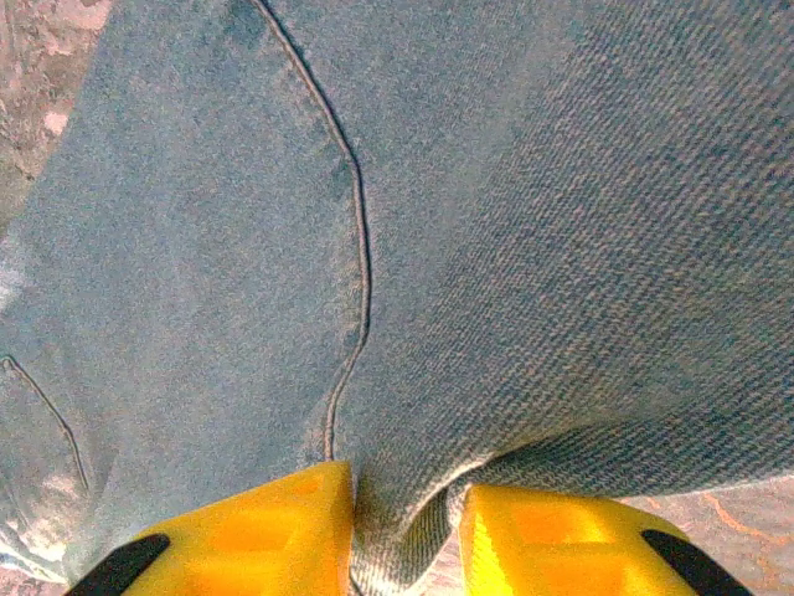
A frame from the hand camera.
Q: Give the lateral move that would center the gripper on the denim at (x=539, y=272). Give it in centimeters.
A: Right by 2.8 centimeters.
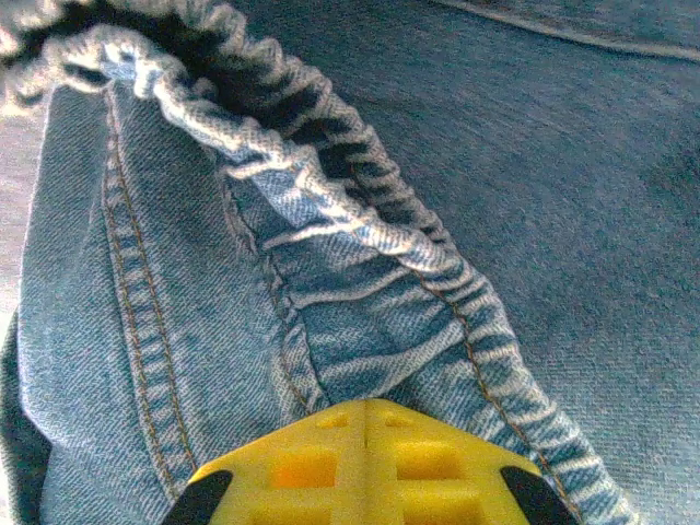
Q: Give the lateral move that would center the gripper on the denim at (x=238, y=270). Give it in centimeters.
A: Left by 2.9 centimeters.
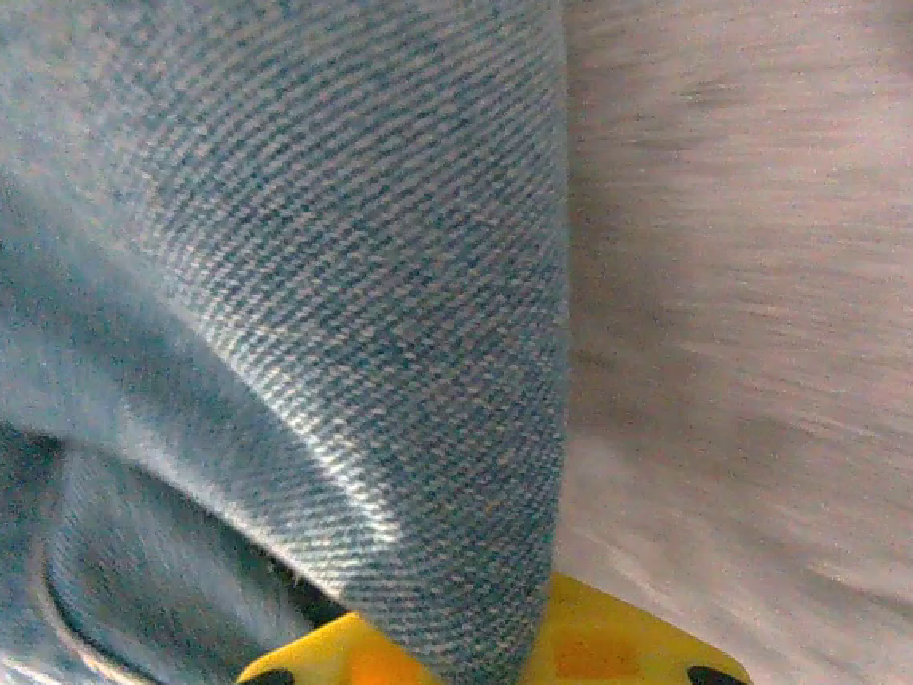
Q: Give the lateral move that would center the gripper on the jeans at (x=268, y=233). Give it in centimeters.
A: Left by 2.5 centimeters.
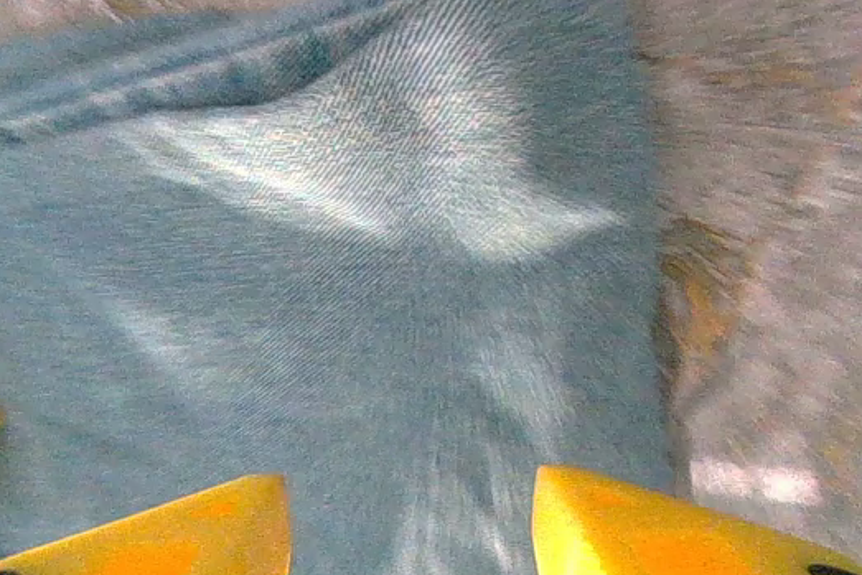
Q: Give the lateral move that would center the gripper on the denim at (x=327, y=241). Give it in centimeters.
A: Left by 2.2 centimeters.
